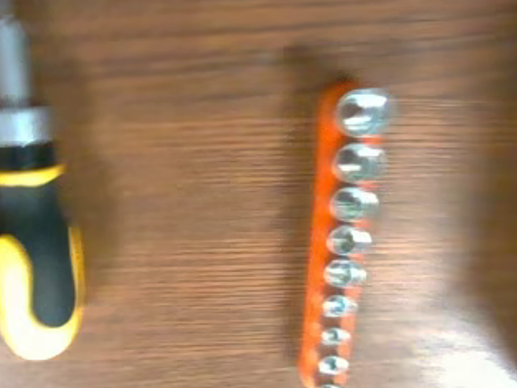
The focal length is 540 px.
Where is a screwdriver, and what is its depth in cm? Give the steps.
Pixel: (33, 244)
Edges: (22, 28), (38, 359)
Apparent span = √((38 - 22)² + (359 - 28)²) = 331 px
Actual span ≈ 10.8 cm
Distance = focal length × actual span / apparent span = 540 × 10.8 / 331 = 17.6 cm
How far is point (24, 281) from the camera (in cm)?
16.8
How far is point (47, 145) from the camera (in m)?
0.17
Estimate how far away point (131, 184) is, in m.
0.20
